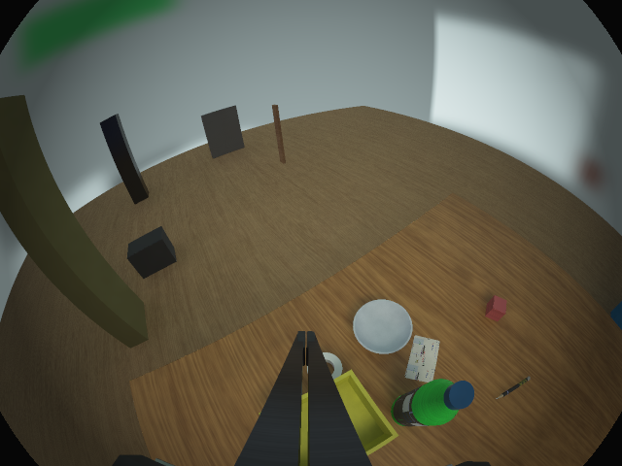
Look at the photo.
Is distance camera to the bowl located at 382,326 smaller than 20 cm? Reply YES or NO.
NO

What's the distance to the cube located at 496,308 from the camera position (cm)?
Estimated at 32.6 cm.

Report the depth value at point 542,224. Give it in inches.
The depth is 56.2 in.

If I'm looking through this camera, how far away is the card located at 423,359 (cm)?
That's 31.8 cm.

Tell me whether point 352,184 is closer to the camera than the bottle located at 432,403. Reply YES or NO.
NO

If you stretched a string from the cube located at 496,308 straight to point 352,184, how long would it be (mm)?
Straight line: 1848 mm.

